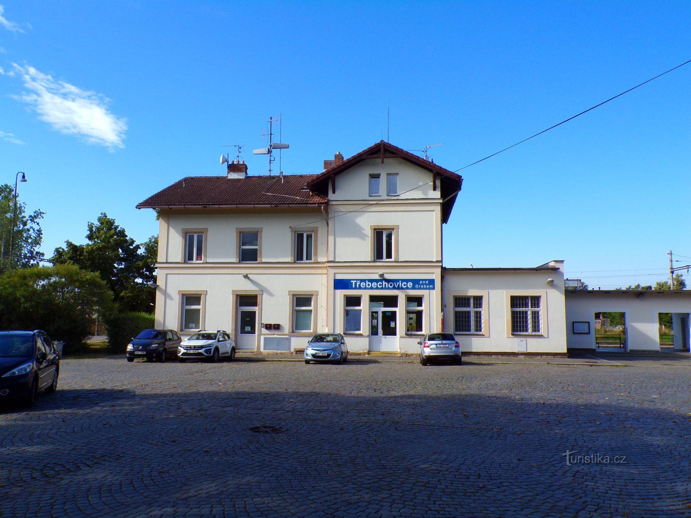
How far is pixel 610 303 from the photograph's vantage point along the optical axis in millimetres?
30594

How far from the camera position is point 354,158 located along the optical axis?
2833cm

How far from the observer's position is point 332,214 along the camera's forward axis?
28812 millimetres

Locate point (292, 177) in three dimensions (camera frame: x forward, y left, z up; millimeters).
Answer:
(34188, 3436, 5290)

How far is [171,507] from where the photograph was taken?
5.08m

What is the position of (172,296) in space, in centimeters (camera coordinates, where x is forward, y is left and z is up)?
(2980, 975, -211)

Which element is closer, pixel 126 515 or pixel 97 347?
pixel 126 515

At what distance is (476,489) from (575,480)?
1330 millimetres

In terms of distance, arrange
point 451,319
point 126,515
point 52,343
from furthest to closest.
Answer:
point 451,319 → point 52,343 → point 126,515

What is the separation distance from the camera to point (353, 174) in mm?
29078

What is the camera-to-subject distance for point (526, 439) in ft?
27.2

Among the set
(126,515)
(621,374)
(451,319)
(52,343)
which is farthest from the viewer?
(451,319)

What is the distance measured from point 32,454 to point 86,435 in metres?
1.22

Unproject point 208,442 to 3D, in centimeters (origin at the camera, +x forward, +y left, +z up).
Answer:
(779, 202, -271)

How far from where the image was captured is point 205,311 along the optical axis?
29.5 metres

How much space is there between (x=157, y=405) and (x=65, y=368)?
10968 mm

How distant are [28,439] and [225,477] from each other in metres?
3.89

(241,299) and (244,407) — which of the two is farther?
(241,299)

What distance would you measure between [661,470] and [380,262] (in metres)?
21.7

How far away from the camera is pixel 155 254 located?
46.5 m

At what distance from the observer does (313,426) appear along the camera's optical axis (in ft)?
29.9

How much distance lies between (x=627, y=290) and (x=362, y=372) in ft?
62.8

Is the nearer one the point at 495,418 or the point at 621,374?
the point at 495,418
